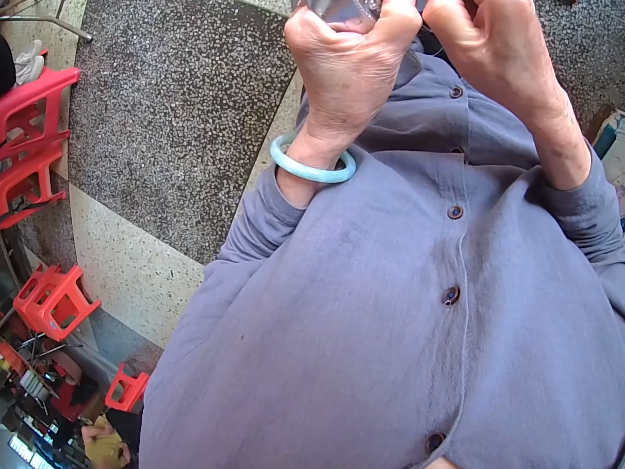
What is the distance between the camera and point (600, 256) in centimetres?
19.8

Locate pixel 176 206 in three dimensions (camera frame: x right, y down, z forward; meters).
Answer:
(-0.575, -0.124, 1.260)

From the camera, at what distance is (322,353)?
0.163 meters

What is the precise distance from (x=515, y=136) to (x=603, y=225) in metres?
0.116

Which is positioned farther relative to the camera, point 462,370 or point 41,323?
point 41,323

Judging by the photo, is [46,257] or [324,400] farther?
[46,257]

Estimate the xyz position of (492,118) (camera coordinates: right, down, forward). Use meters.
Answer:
(0.169, -0.112, 0.251)

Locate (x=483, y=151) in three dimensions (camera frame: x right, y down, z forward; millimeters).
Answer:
(149, -74, 243)

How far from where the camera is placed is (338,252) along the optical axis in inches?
7.84

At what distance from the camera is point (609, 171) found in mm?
552

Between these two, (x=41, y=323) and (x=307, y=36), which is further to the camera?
(x=41, y=323)

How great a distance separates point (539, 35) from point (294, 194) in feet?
0.680

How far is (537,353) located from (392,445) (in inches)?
3.67

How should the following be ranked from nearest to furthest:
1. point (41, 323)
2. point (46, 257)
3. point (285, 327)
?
point (285, 327) < point (41, 323) < point (46, 257)

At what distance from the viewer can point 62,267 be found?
1.824m

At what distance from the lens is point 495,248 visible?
6.65 inches

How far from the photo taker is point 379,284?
0.195 metres

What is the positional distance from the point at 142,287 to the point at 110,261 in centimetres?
26.3

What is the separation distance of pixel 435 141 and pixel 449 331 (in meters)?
0.170

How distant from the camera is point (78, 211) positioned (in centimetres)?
146.2

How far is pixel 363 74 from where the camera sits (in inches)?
6.32

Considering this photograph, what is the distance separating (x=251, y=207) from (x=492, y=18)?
0.233 m

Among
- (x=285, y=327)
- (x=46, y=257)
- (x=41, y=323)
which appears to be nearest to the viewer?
(x=285, y=327)
